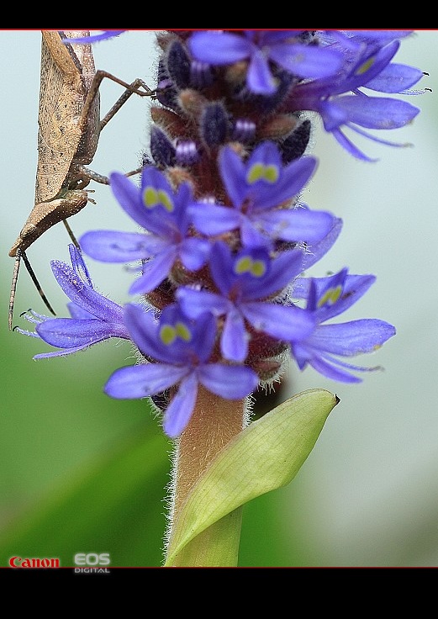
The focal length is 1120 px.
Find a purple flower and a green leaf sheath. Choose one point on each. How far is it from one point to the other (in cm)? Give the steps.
Purple flower: at (177, 364), depth ≈ 11.7 cm
Green leaf sheath: at (245, 478), depth ≈ 13.2 cm
Gap in the image plane ≈ 1.6 cm
Depth gap = 13.2 - 11.7 = 1.5 cm
Distance = √(gap in the image plane² + depth gap²) = √(1.6² + 1.5²) = 2.2 cm
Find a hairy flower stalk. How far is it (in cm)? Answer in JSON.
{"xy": [236, 236], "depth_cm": 11.7}
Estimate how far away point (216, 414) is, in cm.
13.4
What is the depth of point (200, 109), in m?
0.119
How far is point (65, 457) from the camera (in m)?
0.196
